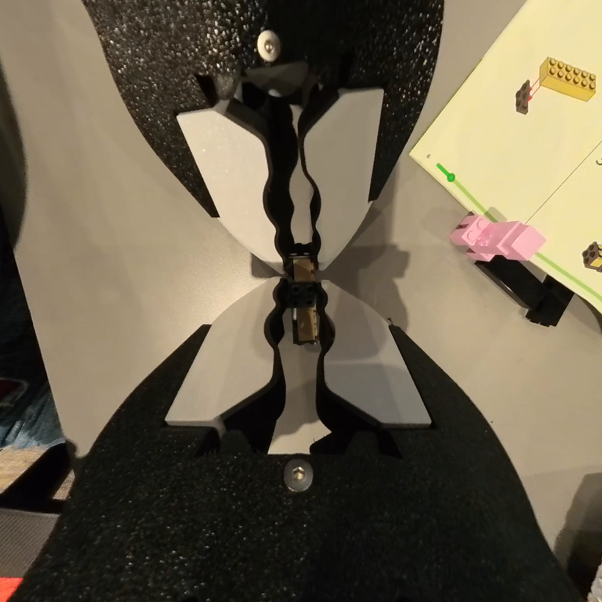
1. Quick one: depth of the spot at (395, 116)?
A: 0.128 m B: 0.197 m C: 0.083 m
C
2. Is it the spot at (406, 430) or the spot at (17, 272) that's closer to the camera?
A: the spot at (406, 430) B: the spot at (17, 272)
A
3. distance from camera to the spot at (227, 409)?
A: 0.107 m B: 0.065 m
B
